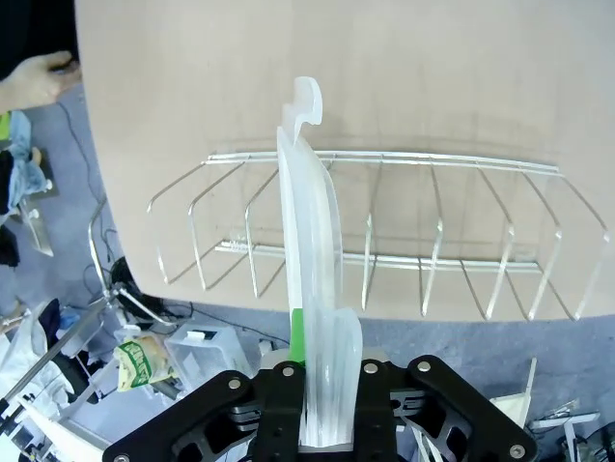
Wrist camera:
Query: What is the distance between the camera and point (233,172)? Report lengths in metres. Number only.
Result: 0.303
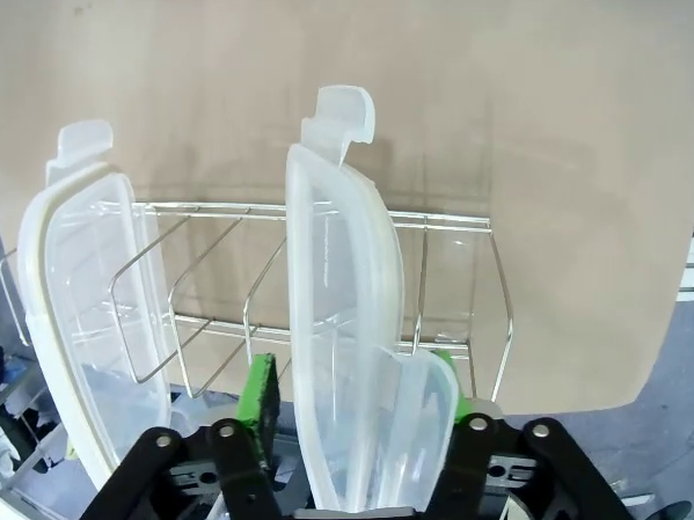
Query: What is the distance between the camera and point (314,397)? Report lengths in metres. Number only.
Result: 0.251
